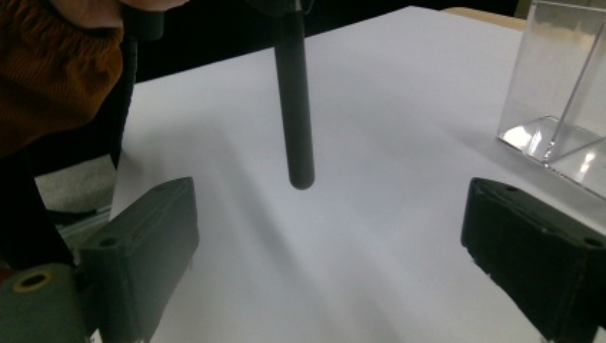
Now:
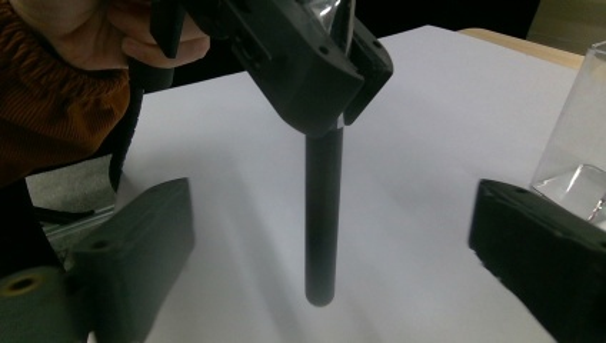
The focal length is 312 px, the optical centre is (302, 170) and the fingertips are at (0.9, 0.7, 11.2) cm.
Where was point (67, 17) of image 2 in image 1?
out of view
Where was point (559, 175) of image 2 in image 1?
[520, 124]
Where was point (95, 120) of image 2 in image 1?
[91, 82]
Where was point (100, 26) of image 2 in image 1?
out of view
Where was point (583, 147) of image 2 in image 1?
[536, 96]
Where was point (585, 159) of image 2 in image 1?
[538, 106]
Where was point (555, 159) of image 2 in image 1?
[514, 110]
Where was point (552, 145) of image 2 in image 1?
[510, 98]
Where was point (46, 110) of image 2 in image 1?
[46, 69]
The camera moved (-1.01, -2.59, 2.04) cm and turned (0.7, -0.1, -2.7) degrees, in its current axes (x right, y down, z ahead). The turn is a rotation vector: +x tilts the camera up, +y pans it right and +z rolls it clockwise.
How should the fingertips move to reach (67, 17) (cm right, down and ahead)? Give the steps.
Match in image 1: out of view, so can't triangulate
Depth by eye ≈ 14.7 cm
Right of the camera ≈ -11.2 cm
Down from the camera ≈ -7.3 cm
From the fingertips = (right, down, depth) − fingertips = (-11.2, -7.3, 14.7) − (0.9, 0.7, 11.2) = (-12.1, -8.0, 3.5) cm
Between the fingers? no
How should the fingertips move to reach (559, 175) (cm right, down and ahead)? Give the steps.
Match in image 1: (520, 124)
Lens distortion: small
Corrected for the turn = (520, 124) rotated by (-0.7, 0.1, 2.7) degrees = (522, 138)
Parallax in x = 522 − 559 = -37 px
Pixels from centre = 522 − 302 = 220 px
Depth = (focal length × move right − pixels from centre × move ahead) / parallax = (312 × (-1.01) − 220 × 2.04) / (-37) = (-315.12 − 448.8) / (-37) = -763.92 / (-37) = 20.6 cm
Right of the camera ≈ 17.2 cm
Down from the camera ≈ 0.3 cm
From the fingertips = (right, down, depth) − fingertips = (17.2, 0.3, 20.6) − (0.9, 0.7, 11.2) = (16.3, -0.4, 9.4) cm
Between the fingers? no
